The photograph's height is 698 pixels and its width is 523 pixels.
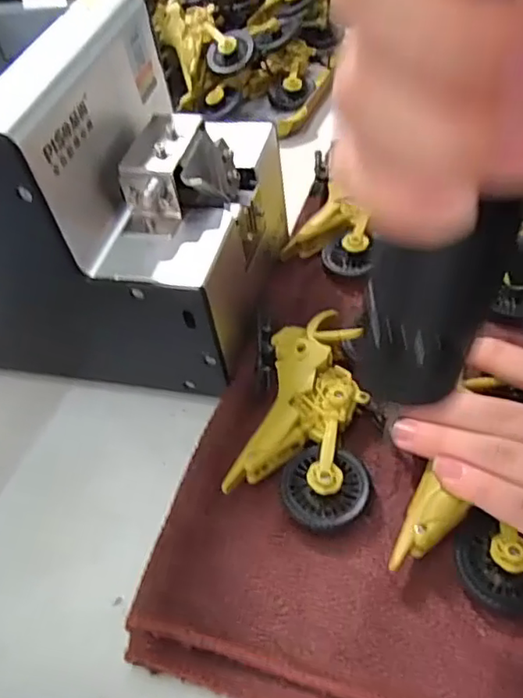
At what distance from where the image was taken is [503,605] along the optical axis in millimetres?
205

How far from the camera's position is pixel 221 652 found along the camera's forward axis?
205mm

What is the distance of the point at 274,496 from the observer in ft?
0.822

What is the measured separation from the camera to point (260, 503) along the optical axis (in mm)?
249

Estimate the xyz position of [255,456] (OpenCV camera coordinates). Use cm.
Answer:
(-0.3, 4.9, 25.2)

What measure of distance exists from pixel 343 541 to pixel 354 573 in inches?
0.57

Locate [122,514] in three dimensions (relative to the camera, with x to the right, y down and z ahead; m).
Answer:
(-0.065, 0.078, 0.262)

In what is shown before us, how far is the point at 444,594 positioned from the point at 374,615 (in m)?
0.028

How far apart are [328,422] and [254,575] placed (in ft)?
0.241

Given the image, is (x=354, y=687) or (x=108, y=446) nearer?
(x=354, y=687)

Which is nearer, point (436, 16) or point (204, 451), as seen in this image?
point (436, 16)

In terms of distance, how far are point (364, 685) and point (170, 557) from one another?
8.7 cm

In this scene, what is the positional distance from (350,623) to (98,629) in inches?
3.95

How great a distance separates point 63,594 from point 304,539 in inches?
4.10

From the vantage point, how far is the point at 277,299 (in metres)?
0.315

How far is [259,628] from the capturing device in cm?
21.2

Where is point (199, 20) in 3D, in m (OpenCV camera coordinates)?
(-0.048, -0.244, 0.467)

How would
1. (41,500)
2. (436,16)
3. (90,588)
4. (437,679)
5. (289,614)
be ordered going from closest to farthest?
(436,16), (437,679), (289,614), (90,588), (41,500)

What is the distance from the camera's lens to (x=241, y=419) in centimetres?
27.1

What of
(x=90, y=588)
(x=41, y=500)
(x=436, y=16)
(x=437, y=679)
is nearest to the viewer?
(x=436, y=16)

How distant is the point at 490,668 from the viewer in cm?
19.5

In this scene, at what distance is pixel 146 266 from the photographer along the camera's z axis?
249mm

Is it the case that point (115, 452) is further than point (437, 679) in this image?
Yes
